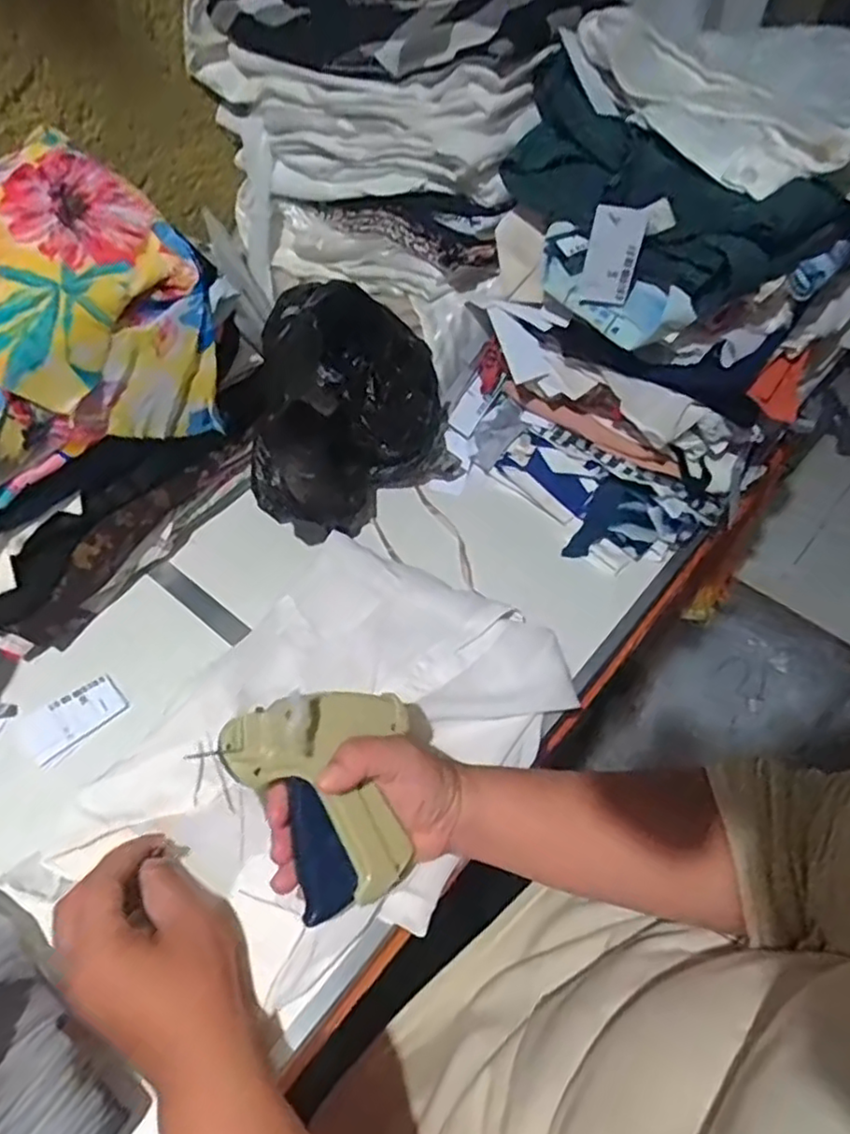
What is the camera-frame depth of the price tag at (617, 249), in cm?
49.5
